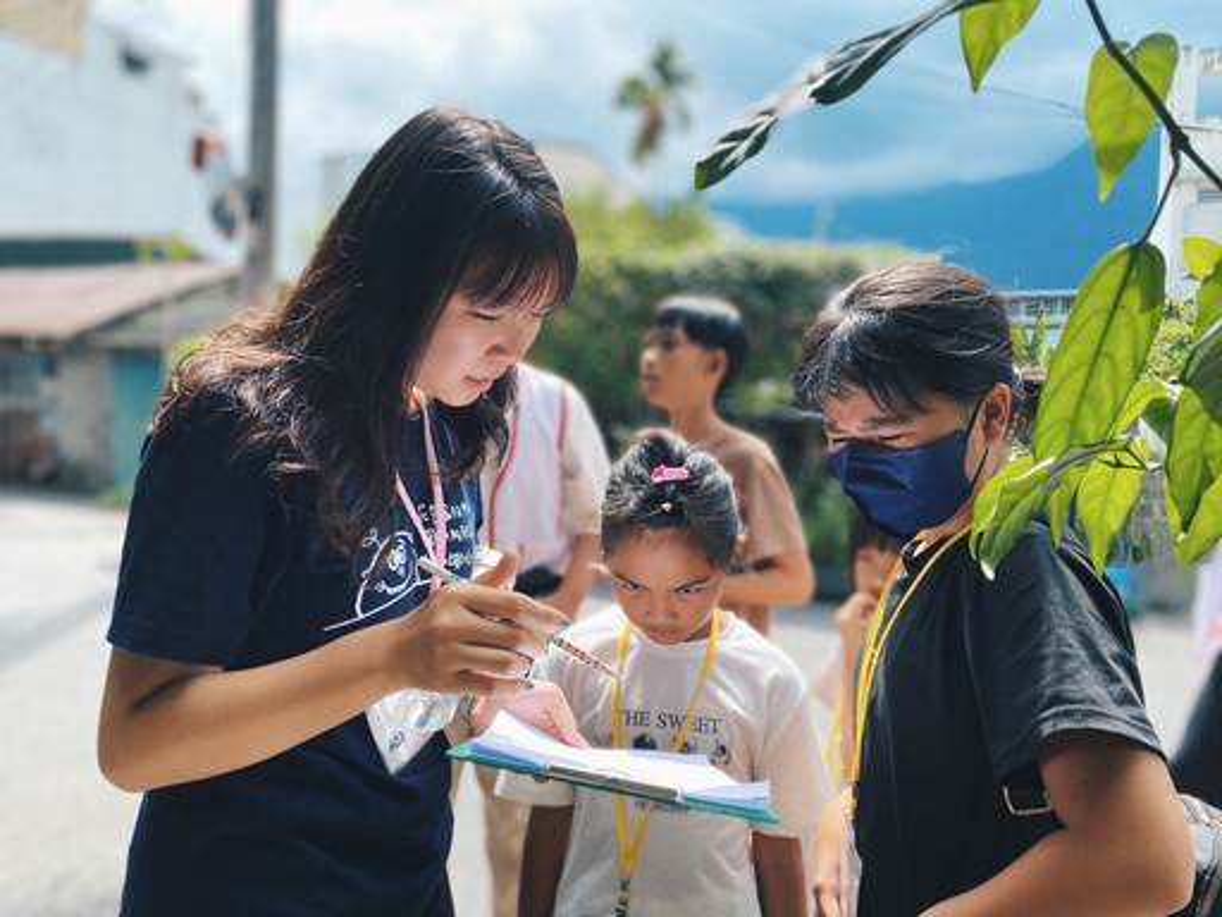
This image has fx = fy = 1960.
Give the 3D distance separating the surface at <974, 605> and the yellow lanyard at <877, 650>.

0.17 meters

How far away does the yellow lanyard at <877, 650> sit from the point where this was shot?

1.58 meters

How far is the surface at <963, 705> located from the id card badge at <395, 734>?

0.46 meters

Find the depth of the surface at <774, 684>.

2.00 meters

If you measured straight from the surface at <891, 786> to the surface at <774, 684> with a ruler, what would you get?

0.52 meters

